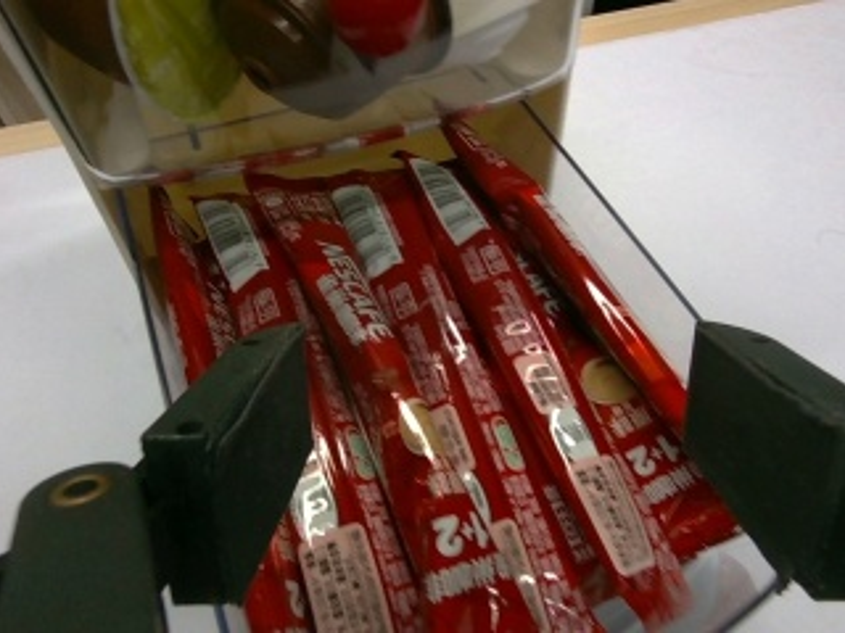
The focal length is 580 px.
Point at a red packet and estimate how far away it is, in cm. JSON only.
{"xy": [513, 191], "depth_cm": 16.9}
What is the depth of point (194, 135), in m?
0.127
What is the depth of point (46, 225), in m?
0.280
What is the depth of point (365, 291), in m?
0.147
